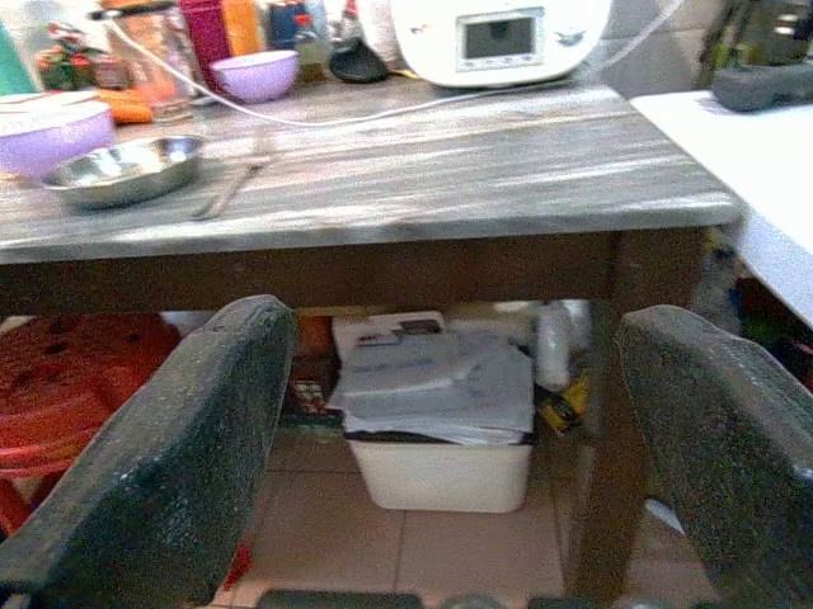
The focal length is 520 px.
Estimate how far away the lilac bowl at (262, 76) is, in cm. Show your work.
Physical span ~ 12.3 cm
Endpoints: (221, 84), (297, 70)
Apparent span = sqrt((297 - 221)**2 + (84 - 70)**2) = 77 px
Distance = focal length * physical span / apparent span = 520 * 12.3 / 77 = 83.1 cm
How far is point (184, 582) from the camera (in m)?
0.06
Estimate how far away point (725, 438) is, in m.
0.07
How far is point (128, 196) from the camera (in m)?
0.47
